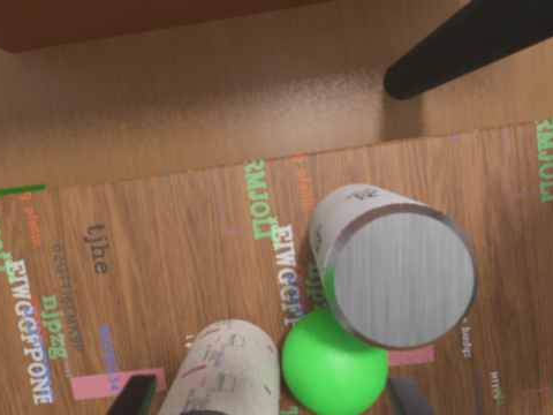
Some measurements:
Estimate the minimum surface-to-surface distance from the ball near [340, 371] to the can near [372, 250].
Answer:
~1.4 cm
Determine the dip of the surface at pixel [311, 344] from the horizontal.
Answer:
~51 deg
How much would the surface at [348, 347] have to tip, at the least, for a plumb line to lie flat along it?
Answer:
~51 deg
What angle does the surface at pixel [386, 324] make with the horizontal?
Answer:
~0 deg
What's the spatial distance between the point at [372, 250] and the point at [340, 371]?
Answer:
~10.0 cm
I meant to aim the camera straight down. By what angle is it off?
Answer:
~7 deg
